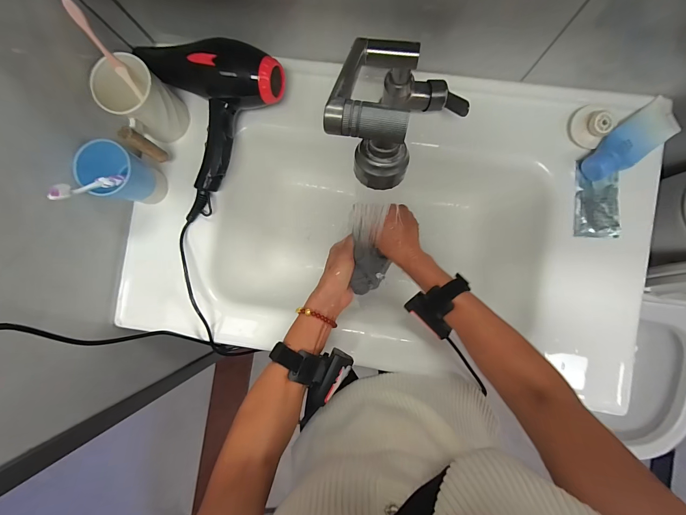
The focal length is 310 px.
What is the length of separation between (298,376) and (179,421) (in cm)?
121.3

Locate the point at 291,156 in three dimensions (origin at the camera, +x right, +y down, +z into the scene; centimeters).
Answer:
(-9.0, -17.7, 54.3)

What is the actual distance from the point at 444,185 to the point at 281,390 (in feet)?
1.356

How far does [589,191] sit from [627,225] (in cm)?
6.8

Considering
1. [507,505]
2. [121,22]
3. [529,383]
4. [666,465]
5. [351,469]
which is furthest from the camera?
[666,465]

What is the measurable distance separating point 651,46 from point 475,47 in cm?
22.0

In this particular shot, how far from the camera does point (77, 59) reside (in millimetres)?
370

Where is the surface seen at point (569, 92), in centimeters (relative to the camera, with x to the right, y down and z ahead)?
(32.9, -23.9, 45.1)

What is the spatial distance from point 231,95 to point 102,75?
155 millimetres

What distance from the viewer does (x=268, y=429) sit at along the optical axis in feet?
1.056

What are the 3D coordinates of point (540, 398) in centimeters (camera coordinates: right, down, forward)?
(18.5, 13.2, 29.2)

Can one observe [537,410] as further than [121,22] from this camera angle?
No

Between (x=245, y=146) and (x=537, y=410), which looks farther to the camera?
(x=245, y=146)

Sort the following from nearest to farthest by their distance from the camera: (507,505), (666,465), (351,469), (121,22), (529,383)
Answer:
(507,505) < (351,469) < (529,383) < (121,22) < (666,465)

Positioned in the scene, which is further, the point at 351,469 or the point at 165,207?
the point at 165,207

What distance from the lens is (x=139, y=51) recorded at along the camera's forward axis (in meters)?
0.420

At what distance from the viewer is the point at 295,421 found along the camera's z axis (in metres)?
0.351

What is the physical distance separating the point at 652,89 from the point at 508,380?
45.7 centimetres

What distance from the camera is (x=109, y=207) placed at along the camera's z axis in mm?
447

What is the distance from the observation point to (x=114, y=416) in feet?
1.752

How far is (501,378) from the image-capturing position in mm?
320

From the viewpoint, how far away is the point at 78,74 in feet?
1.219

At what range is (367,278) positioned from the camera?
428 mm
